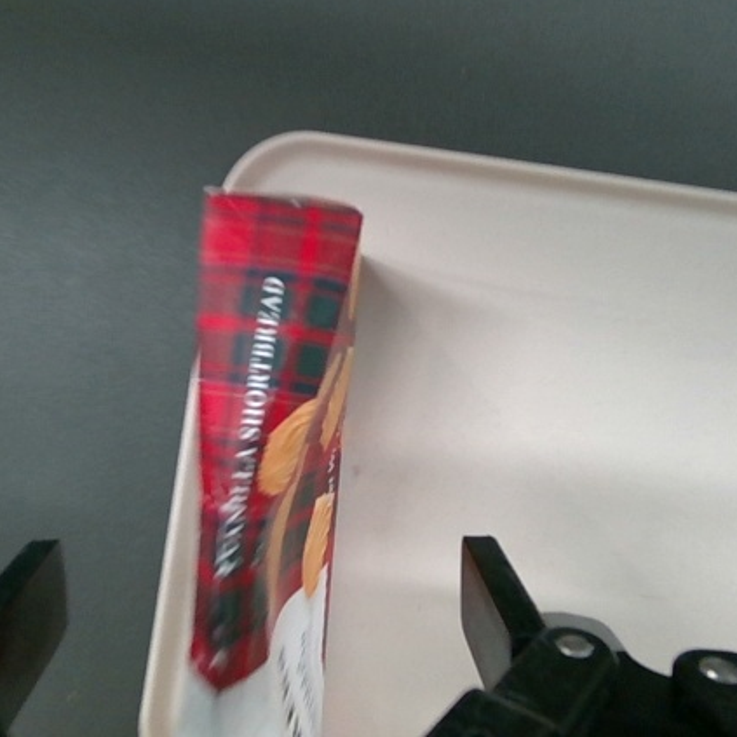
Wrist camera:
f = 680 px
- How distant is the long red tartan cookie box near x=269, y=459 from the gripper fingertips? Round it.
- 2 cm
